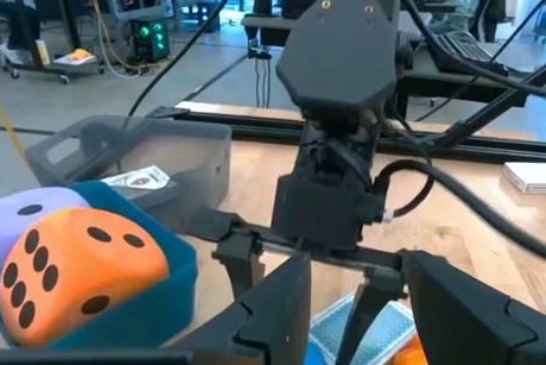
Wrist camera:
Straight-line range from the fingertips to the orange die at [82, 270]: 20.6 centimetres.
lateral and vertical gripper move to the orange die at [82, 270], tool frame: Left: 15.9 centimetres, down: 6.9 centimetres.
